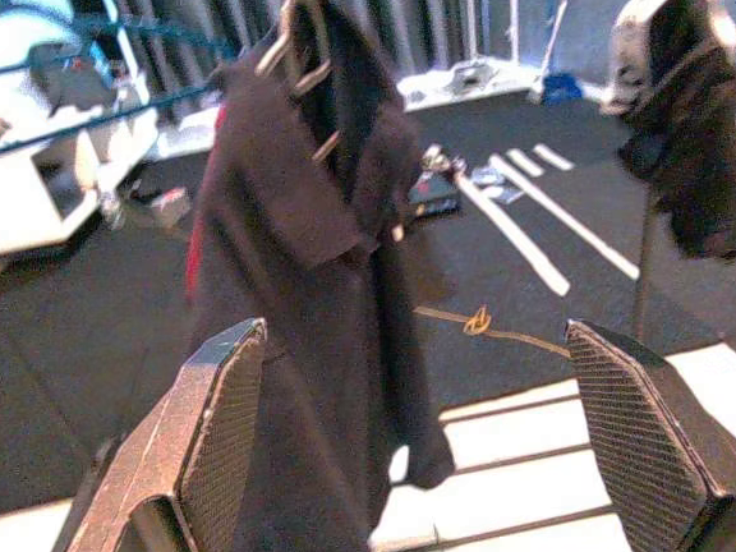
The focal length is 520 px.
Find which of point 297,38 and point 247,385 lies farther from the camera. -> Point 297,38
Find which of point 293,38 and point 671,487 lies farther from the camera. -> Point 293,38
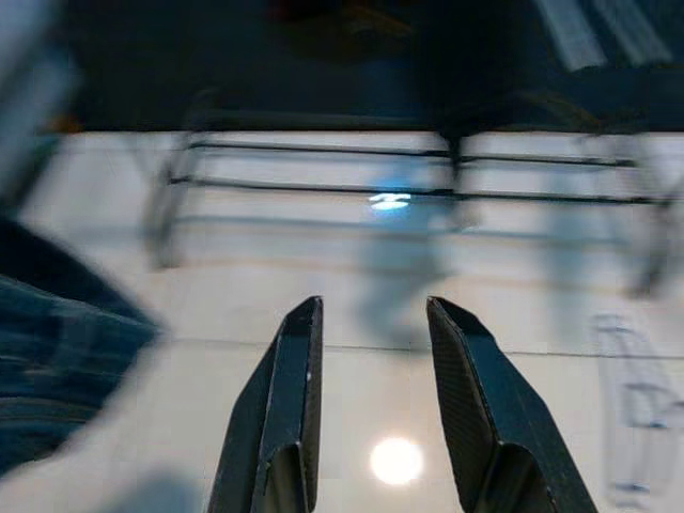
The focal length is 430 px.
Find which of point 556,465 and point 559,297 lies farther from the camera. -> Point 559,297
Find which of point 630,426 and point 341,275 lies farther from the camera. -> Point 341,275
